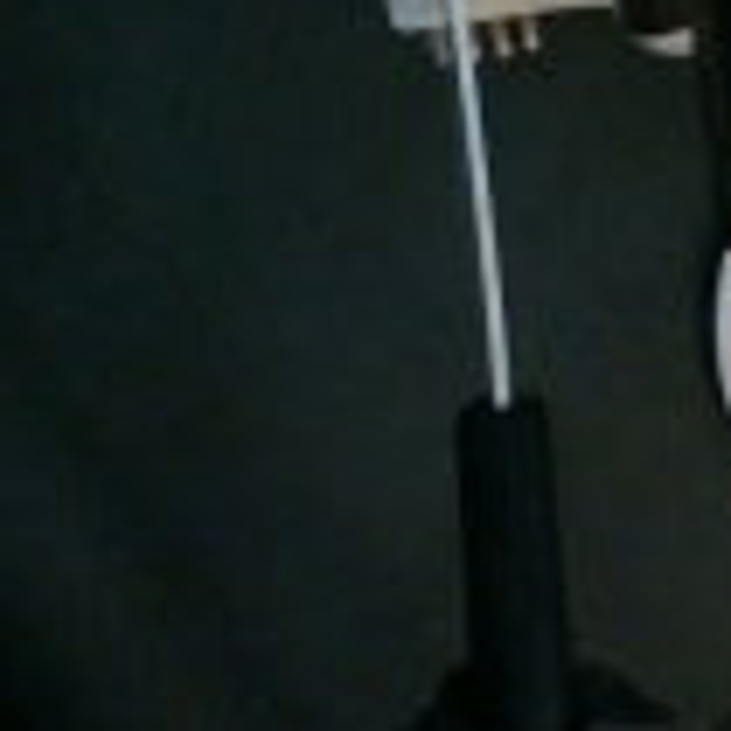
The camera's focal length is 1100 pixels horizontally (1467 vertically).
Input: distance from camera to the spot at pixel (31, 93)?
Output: 32.6 cm
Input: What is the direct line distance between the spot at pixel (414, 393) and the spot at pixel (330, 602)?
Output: 6.1 cm
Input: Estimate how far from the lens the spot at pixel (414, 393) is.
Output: 33.1 cm
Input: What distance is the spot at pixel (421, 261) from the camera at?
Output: 32.1 cm
